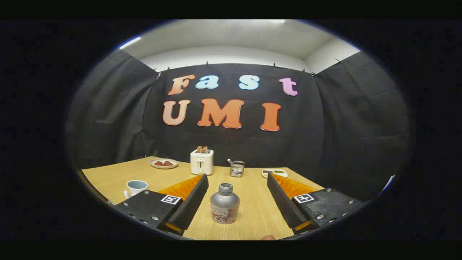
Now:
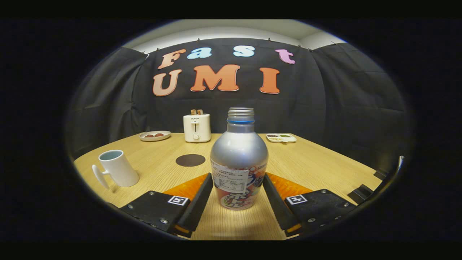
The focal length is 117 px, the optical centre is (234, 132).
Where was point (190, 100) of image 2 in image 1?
[197, 133]
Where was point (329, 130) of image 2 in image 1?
[326, 162]
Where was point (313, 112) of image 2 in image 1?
[311, 146]
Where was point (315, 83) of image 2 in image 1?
[316, 116]
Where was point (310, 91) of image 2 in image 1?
[309, 125]
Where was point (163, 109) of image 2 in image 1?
[171, 138]
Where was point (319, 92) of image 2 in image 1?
[319, 125]
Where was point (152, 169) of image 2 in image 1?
hidden
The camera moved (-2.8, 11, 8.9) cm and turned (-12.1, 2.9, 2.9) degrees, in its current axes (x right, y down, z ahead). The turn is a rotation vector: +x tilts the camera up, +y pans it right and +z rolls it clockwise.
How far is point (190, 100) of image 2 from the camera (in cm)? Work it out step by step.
Same point in image 1: (197, 133)
Lens distortion: too large to triangulate
Depth by eye ≈ 81.6 cm
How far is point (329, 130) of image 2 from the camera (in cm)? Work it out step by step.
Same point in image 1: (326, 162)
Lens distortion: too large to triangulate
Depth by eye ≈ 72.3 cm
